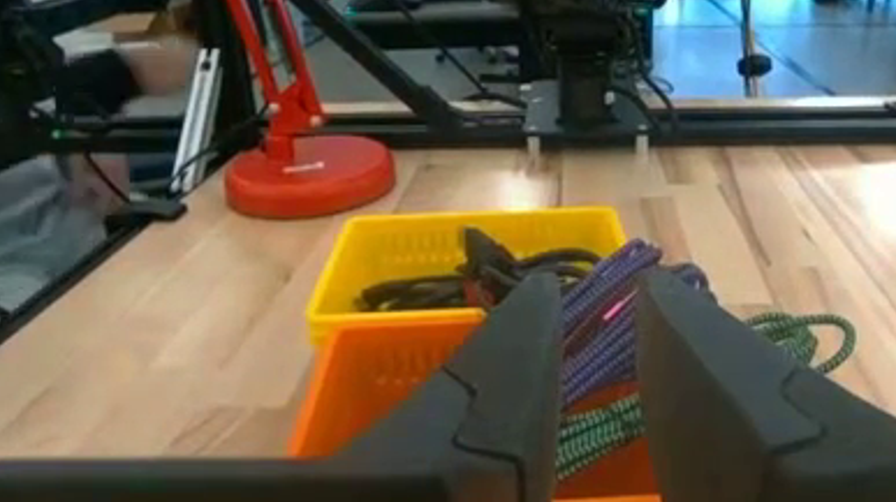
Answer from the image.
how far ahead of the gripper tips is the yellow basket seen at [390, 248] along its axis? 29 cm.
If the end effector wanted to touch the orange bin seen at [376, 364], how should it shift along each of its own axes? Left 8 cm, then down 13 cm, then forward 18 cm.
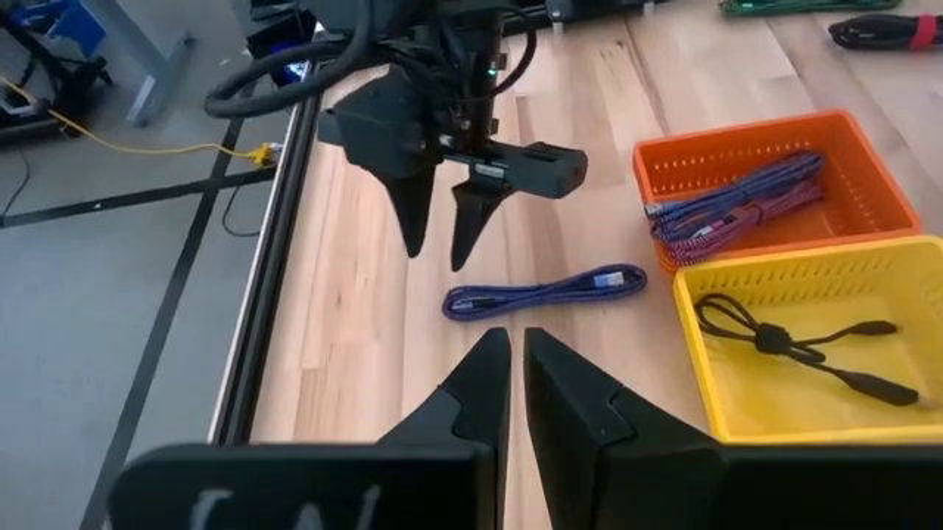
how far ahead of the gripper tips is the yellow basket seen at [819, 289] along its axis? 20 cm.
